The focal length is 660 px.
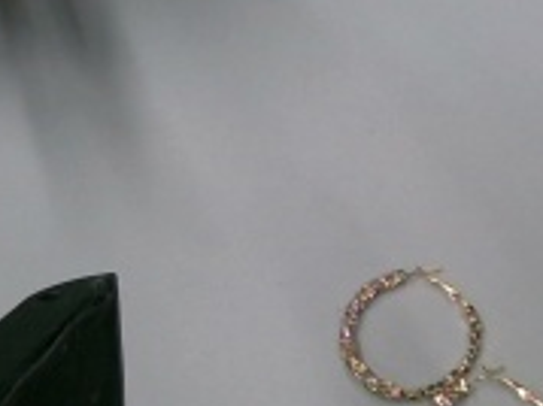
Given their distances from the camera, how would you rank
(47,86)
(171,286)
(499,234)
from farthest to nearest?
(47,86) > (171,286) > (499,234)

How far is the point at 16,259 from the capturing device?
0.264 metres

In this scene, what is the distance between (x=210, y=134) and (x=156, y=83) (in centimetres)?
4.3

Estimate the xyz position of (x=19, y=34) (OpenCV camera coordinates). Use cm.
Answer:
(-12.4, -8.2, 34.2)

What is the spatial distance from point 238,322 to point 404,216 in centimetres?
6.8

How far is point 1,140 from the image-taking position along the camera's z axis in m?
0.303

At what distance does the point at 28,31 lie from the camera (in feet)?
1.121

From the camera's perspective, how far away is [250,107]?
27.6 centimetres

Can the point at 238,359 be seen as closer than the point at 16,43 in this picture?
Yes

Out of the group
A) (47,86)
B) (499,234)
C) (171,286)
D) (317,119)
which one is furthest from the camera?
(47,86)

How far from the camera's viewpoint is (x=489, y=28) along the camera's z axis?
0.874 ft

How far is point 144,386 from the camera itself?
220 mm

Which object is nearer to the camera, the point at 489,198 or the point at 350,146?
the point at 489,198

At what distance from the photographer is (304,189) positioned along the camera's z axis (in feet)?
0.809

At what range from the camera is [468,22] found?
0.890ft

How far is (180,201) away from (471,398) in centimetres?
13.1

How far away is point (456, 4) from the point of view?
0.912 feet

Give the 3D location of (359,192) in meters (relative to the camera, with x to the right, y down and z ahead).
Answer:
(0.032, -0.004, 0.240)

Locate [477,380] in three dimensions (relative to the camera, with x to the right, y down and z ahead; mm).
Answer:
(62, 53, 191)

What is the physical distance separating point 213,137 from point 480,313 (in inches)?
5.04

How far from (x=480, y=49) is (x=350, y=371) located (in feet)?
0.461

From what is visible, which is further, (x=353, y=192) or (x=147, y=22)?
(x=147, y=22)
